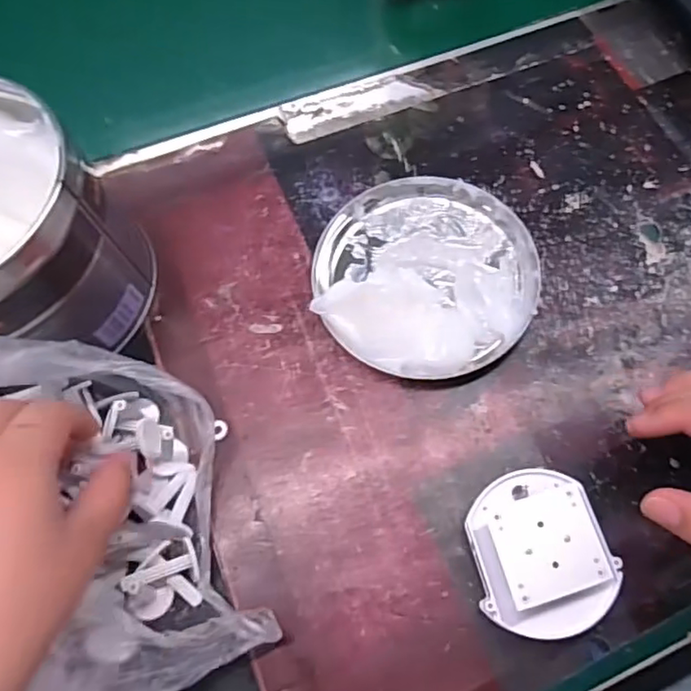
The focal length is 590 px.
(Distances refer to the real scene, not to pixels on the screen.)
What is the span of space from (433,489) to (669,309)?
17.3cm

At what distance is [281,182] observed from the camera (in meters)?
0.384

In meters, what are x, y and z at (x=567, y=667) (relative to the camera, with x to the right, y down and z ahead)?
(0.103, 0.148, 0.263)

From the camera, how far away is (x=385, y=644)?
279mm

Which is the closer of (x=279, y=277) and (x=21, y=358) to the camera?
(x=21, y=358)

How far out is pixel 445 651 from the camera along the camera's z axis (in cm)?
27.4

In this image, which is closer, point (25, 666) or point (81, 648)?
point (25, 666)

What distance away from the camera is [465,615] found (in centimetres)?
27.8

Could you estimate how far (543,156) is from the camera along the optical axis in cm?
37.2

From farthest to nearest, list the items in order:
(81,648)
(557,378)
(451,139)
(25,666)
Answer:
(451,139)
(557,378)
(81,648)
(25,666)

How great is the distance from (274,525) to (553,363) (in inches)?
6.76

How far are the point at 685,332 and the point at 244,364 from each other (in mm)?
252

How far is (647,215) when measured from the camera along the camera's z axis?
0.347 m

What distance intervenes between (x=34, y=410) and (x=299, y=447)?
0.121 meters

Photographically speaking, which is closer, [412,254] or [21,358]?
[21,358]

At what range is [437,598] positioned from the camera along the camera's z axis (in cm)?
28.3

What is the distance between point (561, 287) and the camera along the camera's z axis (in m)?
0.337

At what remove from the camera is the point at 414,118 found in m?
0.394

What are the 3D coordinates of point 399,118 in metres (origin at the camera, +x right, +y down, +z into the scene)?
(0.039, -0.155, 0.396)

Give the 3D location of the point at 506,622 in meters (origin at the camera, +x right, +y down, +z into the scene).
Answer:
(0.071, 0.120, 0.251)

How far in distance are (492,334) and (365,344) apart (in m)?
0.072

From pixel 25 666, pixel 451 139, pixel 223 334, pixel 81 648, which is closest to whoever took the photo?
pixel 25 666
